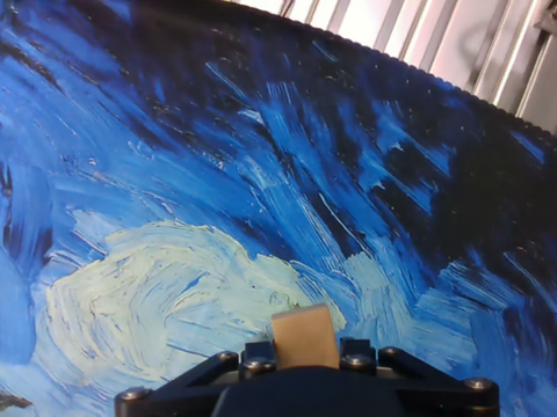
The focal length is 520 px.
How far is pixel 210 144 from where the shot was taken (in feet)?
1.354

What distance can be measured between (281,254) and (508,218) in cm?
18.3

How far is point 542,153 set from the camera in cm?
40.6

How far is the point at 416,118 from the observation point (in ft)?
1.344

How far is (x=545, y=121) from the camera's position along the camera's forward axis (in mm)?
408

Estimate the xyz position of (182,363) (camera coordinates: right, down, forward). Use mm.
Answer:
(-73, 118, 410)

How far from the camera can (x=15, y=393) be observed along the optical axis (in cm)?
41.3

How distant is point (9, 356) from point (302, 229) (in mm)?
239

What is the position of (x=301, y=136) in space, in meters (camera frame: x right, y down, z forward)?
(0.018, -0.057, 0.411)

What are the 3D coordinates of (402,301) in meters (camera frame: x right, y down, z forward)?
(0.097, 0.074, 0.408)

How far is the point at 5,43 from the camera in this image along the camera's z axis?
1.367ft

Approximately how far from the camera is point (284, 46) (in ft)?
1.348

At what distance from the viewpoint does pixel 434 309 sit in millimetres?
406

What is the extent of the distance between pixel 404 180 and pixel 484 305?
0.385ft

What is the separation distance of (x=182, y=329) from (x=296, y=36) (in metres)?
0.244

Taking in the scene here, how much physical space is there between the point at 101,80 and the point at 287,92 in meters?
0.143

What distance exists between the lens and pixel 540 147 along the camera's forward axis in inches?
15.99

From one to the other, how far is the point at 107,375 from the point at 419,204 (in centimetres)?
27.4
